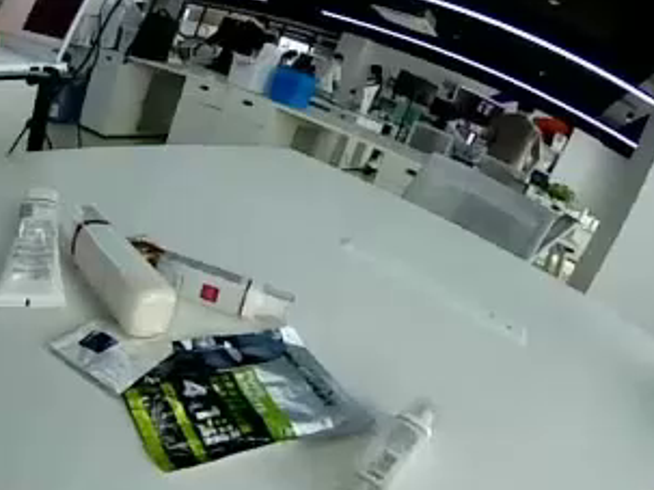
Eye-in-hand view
[request] If I'm looking through this camera, how far away is the green-black sachet at pixel column 223, row 393? Give it in mm. Just the number.
[reply] 278
[request] how far away is the green-black sachet at pixel column 223, row 393 from the white table at pixel column 547, row 437
Give it in mm. Just the number.
[reply] 299
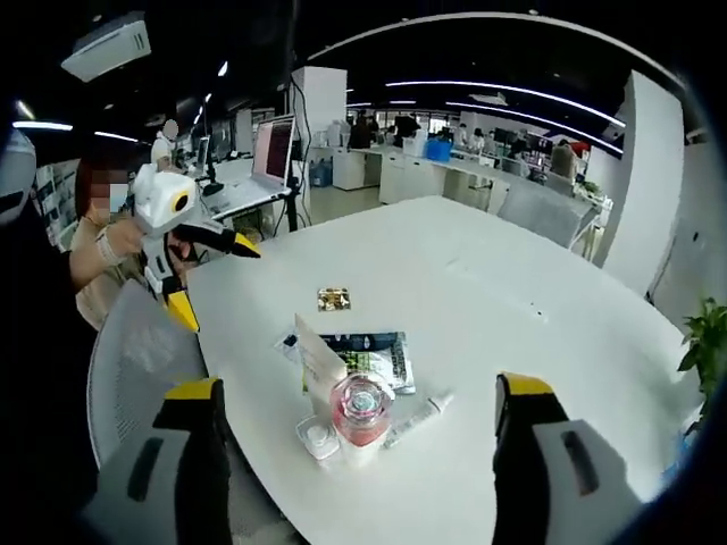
[request] If I'm looking through this camera, how far away is the small tube at pixel column 417, row 416? Give it in mm. Just the number.
[reply] 247
[request] how far away is the gold square at pixel column 334, row 299 from the spot at column 546, row 243
Give it in mm. Just the number.
[reply] 868
